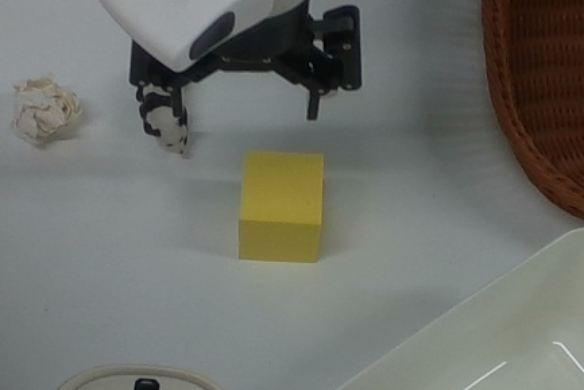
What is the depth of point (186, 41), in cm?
62.8
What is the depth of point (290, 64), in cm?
76.0
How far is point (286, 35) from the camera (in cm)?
70.6
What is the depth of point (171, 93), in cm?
80.2
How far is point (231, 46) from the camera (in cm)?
70.3
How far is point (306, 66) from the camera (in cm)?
77.5
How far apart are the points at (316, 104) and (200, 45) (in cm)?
18.7
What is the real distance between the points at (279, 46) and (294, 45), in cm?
4.0
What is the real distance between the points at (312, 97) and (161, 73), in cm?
10.2
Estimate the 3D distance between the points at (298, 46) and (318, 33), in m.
0.015
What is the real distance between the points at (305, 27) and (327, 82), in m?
0.064
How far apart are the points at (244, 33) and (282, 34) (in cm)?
2.4
